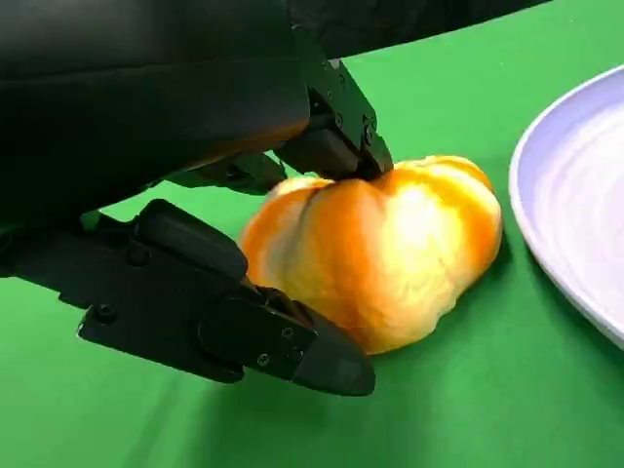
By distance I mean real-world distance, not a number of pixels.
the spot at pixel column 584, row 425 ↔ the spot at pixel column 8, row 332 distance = 11.4 inches
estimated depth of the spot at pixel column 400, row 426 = 4.6 inches
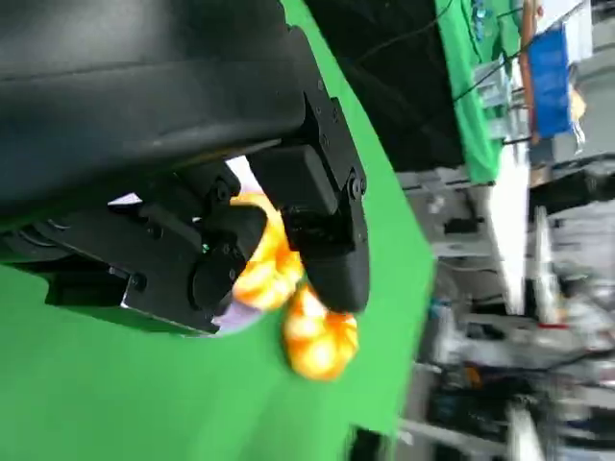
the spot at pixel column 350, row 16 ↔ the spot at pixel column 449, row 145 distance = 15.9 inches
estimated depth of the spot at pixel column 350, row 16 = 32.1 inches
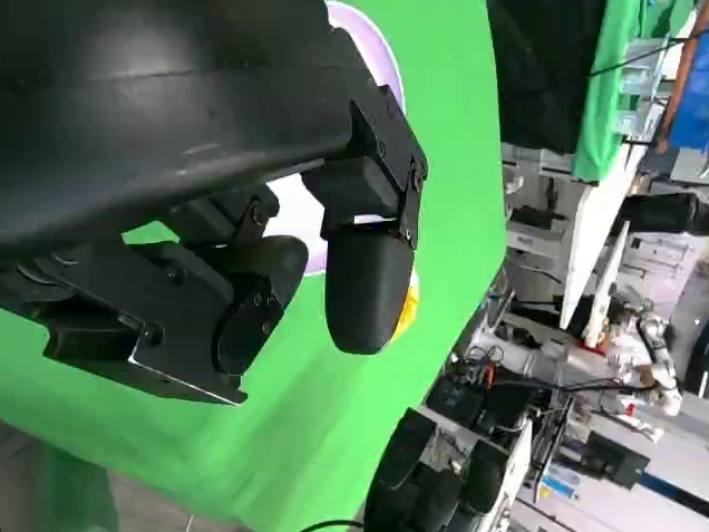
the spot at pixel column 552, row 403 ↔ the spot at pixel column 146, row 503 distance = 82.9 inches
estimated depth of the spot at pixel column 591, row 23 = 30.8 inches
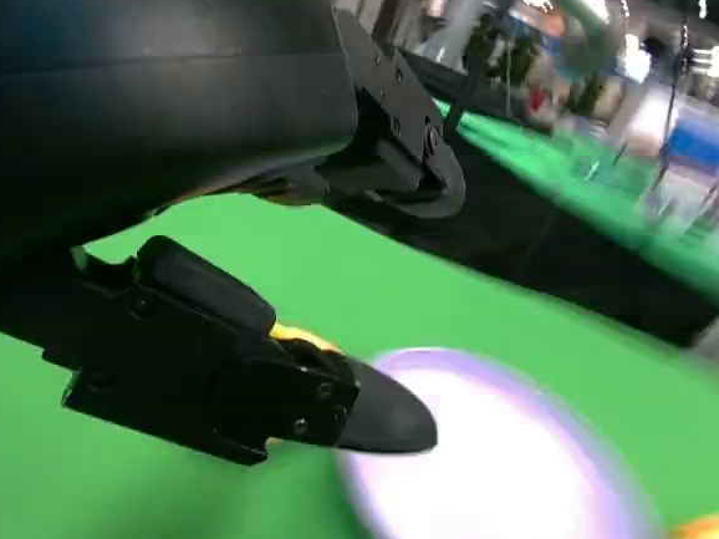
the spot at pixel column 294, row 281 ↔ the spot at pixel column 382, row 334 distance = 3.6 inches
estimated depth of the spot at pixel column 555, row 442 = 12.6 inches
